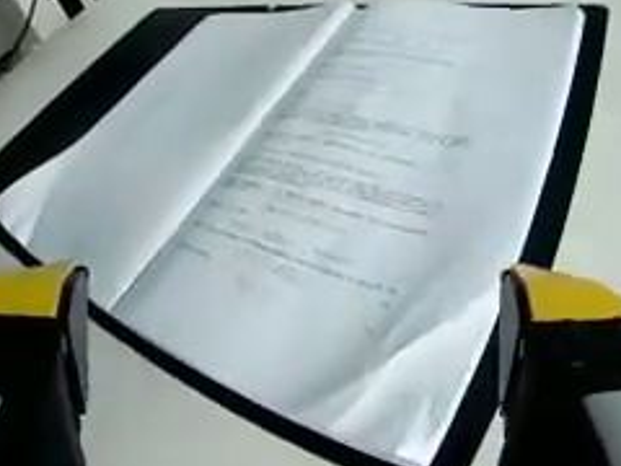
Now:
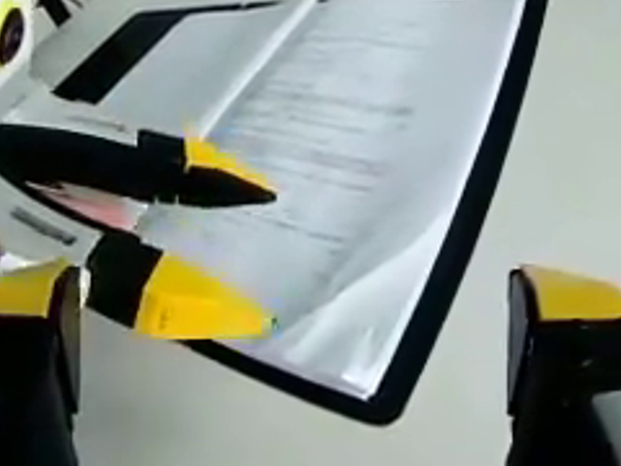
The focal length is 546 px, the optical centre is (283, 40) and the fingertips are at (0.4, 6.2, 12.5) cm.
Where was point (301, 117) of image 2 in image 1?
[342, 143]
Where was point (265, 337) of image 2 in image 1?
[309, 402]
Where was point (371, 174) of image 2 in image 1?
[424, 215]
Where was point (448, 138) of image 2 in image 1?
[509, 175]
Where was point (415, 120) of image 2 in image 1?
[471, 152]
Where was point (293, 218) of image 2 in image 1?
[338, 263]
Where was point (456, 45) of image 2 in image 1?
[512, 66]
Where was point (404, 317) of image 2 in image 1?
[463, 385]
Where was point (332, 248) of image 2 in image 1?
[384, 300]
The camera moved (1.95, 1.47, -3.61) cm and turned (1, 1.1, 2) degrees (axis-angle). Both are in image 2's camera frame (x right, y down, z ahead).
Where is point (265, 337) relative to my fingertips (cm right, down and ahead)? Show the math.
Match in image 1: (309, 402)
Lens distortion: too large to triangulate
Depth ≈ 22.2 cm
Right of the camera ≈ -0.8 cm
Down from the camera ≈ 13.5 cm
Offset = (right, down, depth) − fingertips = (-0.8, 13.5, 22.2) − (0.4, 6.2, 12.5) = (-1.2, 7.3, 9.7) cm
Between the fingers? no
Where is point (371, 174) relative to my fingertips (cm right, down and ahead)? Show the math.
Match in image 1: (424, 215)
Lens distortion: too large to triangulate
Depth ≈ 28.6 cm
Right of the camera ≈ 4.8 cm
Down from the camera ≈ 7.2 cm
Offset = (right, down, depth) − fingertips = (4.8, 7.2, 28.6) − (0.4, 6.2, 12.5) = (4.4, 1.0, 16.1) cm
Between the fingers? no
